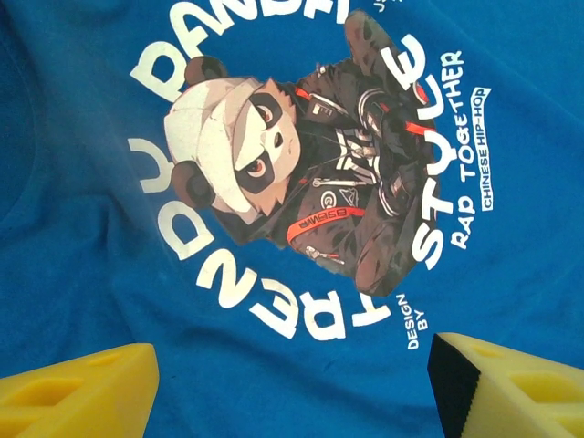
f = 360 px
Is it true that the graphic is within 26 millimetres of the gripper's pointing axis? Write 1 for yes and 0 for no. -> 1
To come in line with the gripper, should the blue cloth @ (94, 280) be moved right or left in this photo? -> right
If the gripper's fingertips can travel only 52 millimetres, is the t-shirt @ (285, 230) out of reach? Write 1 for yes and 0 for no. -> 1
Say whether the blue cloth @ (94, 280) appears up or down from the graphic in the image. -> down
